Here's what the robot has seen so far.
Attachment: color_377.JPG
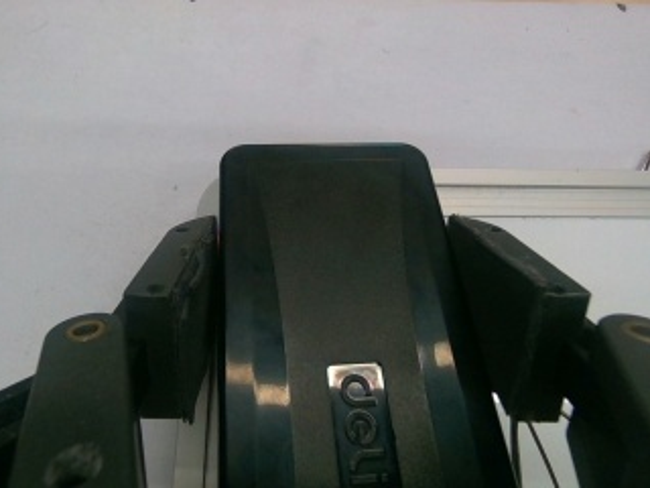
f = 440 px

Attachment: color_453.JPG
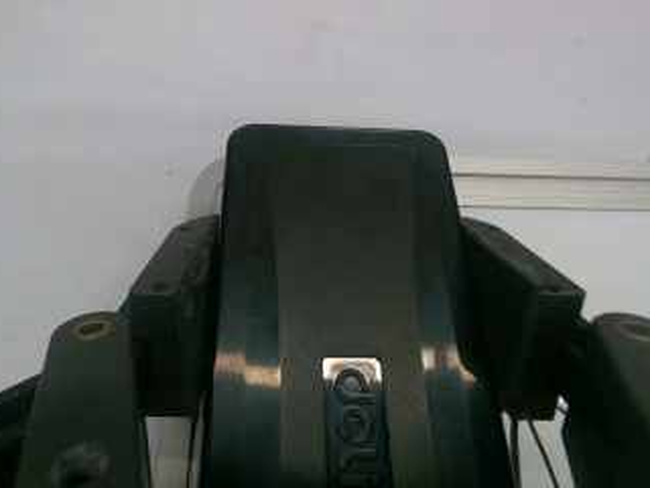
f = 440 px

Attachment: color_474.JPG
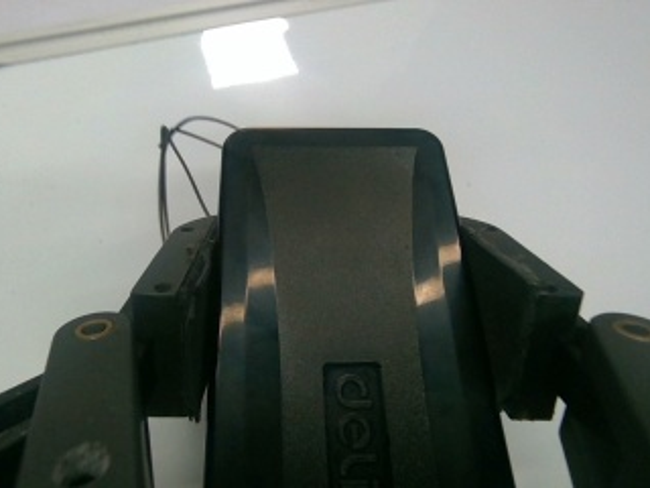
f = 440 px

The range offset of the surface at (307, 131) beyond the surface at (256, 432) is 1.1 inches.
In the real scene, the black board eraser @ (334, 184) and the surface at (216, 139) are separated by 3.1 inches, point to point.
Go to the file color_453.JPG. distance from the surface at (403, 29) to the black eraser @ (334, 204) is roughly 5.2 inches
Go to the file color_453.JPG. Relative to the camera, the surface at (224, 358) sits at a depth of 2.8 inches.
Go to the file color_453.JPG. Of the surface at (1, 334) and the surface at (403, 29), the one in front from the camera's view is the surface at (1, 334).
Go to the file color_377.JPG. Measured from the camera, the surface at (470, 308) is 3.4 inches away.
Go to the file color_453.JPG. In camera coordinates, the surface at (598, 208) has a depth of 5.3 inches.
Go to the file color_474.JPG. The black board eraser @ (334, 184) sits 3.5 inches from the camera.
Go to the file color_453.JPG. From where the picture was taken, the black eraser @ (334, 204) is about 3.4 inches away.
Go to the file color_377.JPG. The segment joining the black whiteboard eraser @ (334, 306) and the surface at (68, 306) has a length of 3.3 inches.
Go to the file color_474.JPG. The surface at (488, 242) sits 3.3 inches from the camera.
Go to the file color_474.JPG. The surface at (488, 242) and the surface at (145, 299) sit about 2.4 inches from each other.
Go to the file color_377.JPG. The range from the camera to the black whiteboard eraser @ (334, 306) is 3.1 inches.
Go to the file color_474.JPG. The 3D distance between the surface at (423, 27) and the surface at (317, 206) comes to 5.5 inches.
